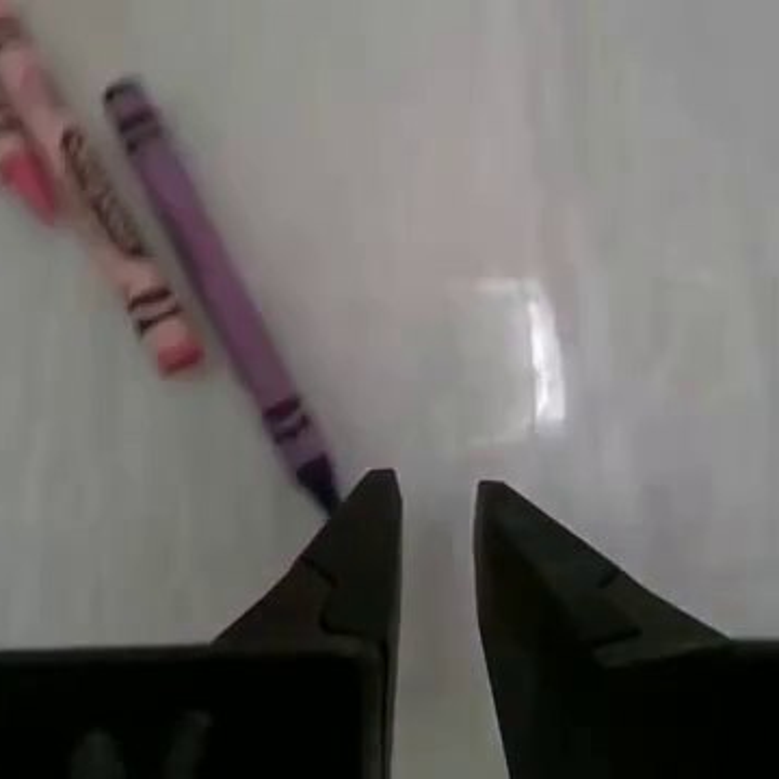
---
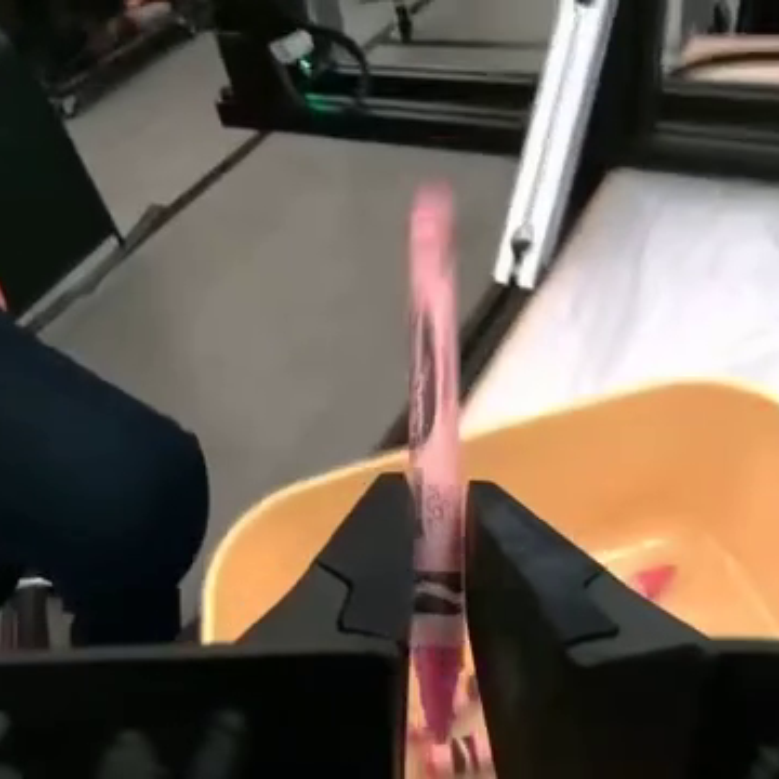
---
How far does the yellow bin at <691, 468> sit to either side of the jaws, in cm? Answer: Right 7.9 centimeters
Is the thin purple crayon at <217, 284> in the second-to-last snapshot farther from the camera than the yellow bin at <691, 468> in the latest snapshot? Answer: No
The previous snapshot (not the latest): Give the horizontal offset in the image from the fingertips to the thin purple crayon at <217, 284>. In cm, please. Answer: Left 3.7 centimeters
